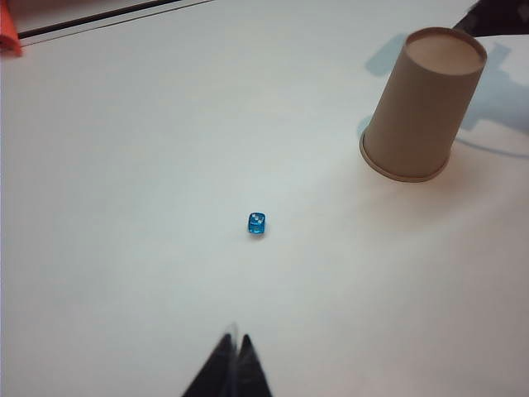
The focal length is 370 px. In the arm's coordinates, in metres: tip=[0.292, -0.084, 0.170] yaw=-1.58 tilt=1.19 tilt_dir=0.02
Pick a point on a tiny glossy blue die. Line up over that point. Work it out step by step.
Tiny glossy blue die: at (256, 222)
Spot straight below the gripper: below the image
Gap right in the image ≈ -0.010 m
Gap up in the image ≈ 0.123 m
Image right, in the arm's axes = (cos(yaw), sin(yaw)) = (cos(-1.58), sin(-1.58)) = (-0.009, -1.000)
Image up, in the arm's axes = (-sin(yaw), cos(yaw)) = (1.000, -0.009)
Move = gap right × image right + gap up × image up = -0.010 × (-0.009, -1.000) + 0.123 × (1.000, -0.009) = (0.123, 0.009) m
Goal = tip + move = (0.292, -0.084) + (0.123, 0.009) = (0.415, -0.075) m
Distance to move = √(0.123² + 0.009²) = 0.123 m
Lined up before the move (within 0.02 m)? 0.123 ≥ 0.02, so no
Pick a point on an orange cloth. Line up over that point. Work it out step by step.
Orange cloth: at (10, 41)
Spot straight below the gripper: below the image
Gap right in the image ≈ -0.271 m
Gap up in the image ≈ 0.335 m
Image right, in the arm's axes = (cos(yaw), sin(yaw)) = (cos(-1.58), sin(-1.58)) = (-0.009, -1.000)
Image up, in the arm's axes = (-sin(yaw), cos(yaw)) = (1.000, -0.009)
Move = gap right × image right + gap up × image up = -0.271 × (-0.009, -1.000) + 0.335 × (1.000, -0.009) = (0.337, 0.268) m
Goal = tip + move = (0.292, -0.084) + (0.337, 0.268) = (0.629, 0.184) m
Distance to move = √(0.337² + 0.268²) = 0.431 m
Lined up before the move (within 0.02 m)? 0.431 ≥ 0.02, so no
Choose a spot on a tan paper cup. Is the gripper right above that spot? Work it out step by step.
Tan paper cup: at (407, 140)
Spot straight below the gripper: below the image
Gap right in the image ≈ 0.099 m
Gap up in the image ≈ 0.179 m
Image right, in the arm's axes = (cos(yaw), sin(yaw)) = (cos(-1.58), sin(-1.58)) = (-0.009, -1.000)
Image up, in the arm's axes = (-sin(yaw), cos(yaw)) = (1.000, -0.009)
Move = gap right × image right + gap up × image up = 0.099 × (-0.009, -1.000) + 0.179 × (1.000, -0.009) = (0.178, -0.101) m
Goal = tip + move = (0.292, -0.084) + (0.178, -0.101) = (0.470, -0.185) m
Distance to move = √(0.178² + (-0.101)²) = 0.205 m
Lined up (within 0.02 m)? 0.205 ≥ 0.02, so no
